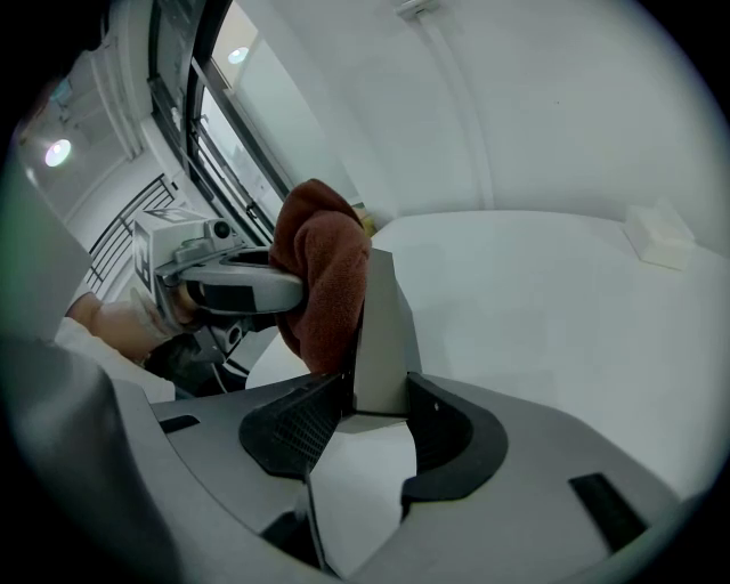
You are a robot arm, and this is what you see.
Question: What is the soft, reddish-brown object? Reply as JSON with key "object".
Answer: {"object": "cloth"}

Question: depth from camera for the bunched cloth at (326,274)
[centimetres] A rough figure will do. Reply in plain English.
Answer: The camera sees the bunched cloth at (326,274) at a depth of 9 cm.

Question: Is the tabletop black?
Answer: No, the tabletop is white.

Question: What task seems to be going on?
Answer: Wiping a held box with a cloth

